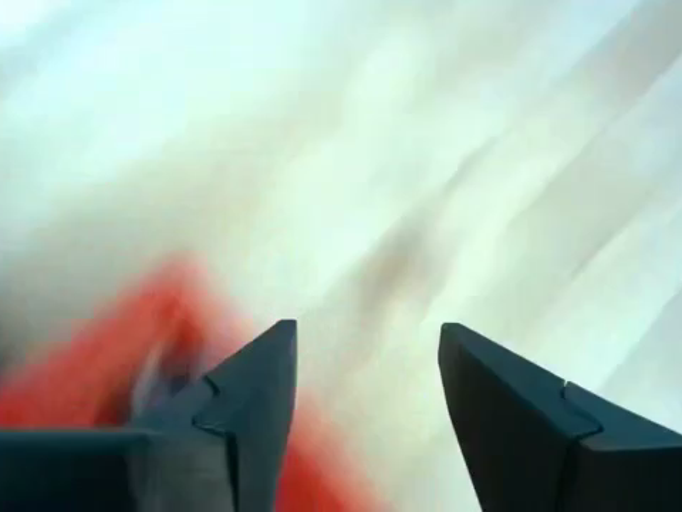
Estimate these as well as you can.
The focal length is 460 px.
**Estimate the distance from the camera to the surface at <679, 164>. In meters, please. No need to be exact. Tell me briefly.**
Roughly 0.28 meters from the viewpoint.

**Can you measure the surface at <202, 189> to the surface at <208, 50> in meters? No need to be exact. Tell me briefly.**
It's about 0.09 meters.

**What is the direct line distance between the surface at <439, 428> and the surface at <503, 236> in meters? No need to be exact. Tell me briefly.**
Somewhere around 0.11 meters.

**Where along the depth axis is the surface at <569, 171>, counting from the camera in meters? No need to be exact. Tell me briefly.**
0.27 meters from the camera.

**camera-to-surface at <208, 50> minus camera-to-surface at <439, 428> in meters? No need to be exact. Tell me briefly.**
Roughly 0.05 meters farther from the camera.

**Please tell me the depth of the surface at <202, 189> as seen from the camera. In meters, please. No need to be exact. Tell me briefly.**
Somewhere near 0.26 meters.

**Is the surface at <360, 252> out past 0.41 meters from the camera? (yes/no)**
No.

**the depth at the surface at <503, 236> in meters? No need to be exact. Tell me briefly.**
It's roughly 0.26 meters from the lens.

